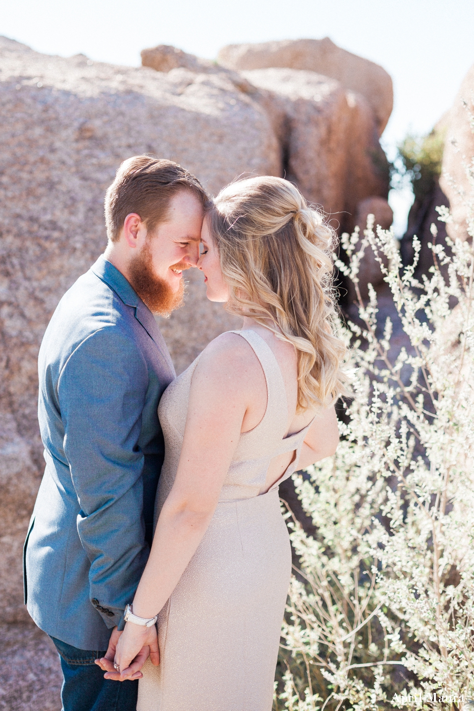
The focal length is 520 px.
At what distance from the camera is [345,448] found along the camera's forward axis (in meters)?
2.73

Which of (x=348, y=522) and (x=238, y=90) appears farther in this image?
(x=238, y=90)

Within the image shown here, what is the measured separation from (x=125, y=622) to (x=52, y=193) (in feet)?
10.1

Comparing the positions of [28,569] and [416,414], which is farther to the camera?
[416,414]

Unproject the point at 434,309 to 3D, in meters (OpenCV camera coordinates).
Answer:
(0.97, -0.22, 2.59)

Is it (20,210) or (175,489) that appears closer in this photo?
(175,489)

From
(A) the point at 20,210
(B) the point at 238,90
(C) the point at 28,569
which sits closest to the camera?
(C) the point at 28,569

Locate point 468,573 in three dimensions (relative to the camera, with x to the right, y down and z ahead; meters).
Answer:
(0.95, 0.89, 2.14)

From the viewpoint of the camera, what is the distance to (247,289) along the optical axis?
154cm

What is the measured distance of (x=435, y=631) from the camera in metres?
2.25

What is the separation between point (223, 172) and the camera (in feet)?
14.1

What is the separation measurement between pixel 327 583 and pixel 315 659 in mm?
503

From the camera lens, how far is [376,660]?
3.01 meters

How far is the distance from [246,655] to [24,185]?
3.34 metres

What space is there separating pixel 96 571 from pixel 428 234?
533cm

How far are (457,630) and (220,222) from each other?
1.80 meters

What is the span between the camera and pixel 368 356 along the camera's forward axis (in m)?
2.87

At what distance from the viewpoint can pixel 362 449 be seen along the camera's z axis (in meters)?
2.72

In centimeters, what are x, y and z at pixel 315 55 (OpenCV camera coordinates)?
(111, -425, 745)

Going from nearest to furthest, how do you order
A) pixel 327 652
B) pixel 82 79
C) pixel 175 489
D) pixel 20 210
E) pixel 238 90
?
pixel 175 489 → pixel 327 652 → pixel 20 210 → pixel 82 79 → pixel 238 90

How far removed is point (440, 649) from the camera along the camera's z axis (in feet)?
7.55

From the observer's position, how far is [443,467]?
2.29 m

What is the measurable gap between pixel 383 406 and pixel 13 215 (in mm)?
2802
